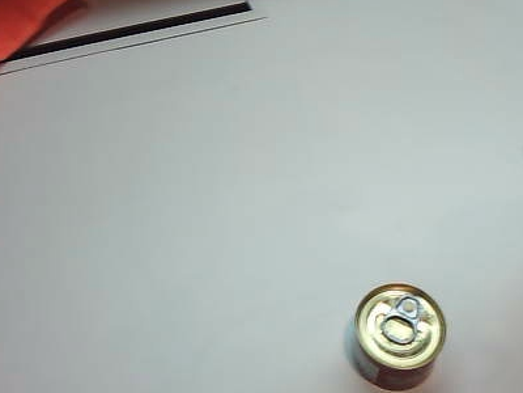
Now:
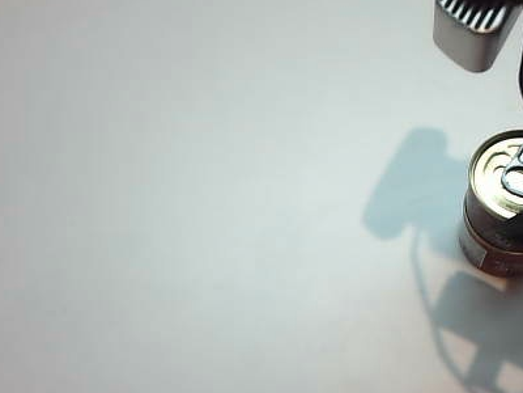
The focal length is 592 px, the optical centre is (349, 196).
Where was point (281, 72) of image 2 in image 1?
[183, 192]
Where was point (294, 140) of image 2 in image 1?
[194, 259]
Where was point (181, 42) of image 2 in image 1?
[83, 162]
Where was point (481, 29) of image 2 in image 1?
moved
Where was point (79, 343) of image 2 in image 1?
out of view
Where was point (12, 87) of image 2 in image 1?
out of view
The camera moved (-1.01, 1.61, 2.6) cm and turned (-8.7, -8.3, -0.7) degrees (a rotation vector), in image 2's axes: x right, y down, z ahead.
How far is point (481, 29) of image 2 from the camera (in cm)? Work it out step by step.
Same point in image 1: it moved, so can't triangulate
Depth by eye ≈ 17.8 cm
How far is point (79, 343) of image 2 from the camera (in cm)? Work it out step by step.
Same point in image 1: out of view, so can't triangulate
Depth by eye ≈ 34.0 cm
